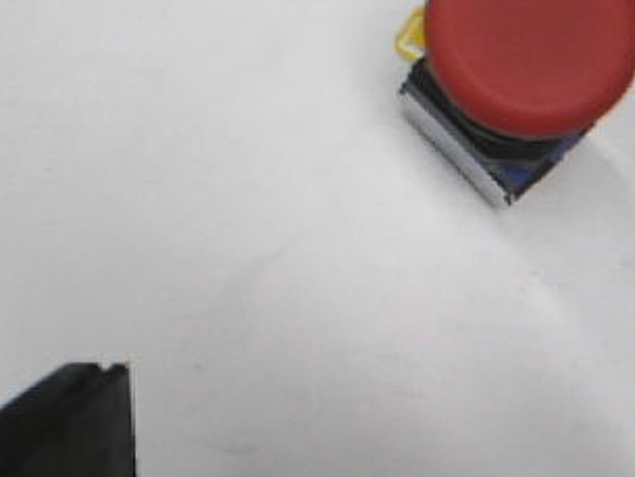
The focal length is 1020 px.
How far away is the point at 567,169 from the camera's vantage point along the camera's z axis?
0.240 m

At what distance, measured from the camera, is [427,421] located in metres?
0.236

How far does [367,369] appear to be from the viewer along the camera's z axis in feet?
0.780

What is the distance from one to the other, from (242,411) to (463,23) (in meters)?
0.110

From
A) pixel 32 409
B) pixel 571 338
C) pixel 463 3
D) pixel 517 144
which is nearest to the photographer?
pixel 32 409

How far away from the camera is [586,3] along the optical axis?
169 mm

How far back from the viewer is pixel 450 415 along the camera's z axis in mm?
235

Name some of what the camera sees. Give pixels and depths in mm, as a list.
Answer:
- red button (529, 30): 169 mm

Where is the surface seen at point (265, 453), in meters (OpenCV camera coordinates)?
(-0.011, 0.048, 0.237)

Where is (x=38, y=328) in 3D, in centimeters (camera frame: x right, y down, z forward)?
(-6.3, 2.0, 24.4)

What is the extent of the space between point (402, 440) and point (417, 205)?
0.179ft

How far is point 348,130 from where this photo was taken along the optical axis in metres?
0.245

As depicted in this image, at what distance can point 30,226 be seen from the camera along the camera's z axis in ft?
0.810

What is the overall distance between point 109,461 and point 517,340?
0.145 metres

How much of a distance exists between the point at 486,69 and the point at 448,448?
101 mm

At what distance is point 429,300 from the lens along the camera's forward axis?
239 millimetres

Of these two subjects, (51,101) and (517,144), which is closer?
(517,144)

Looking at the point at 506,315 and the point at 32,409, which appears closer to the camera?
the point at 32,409
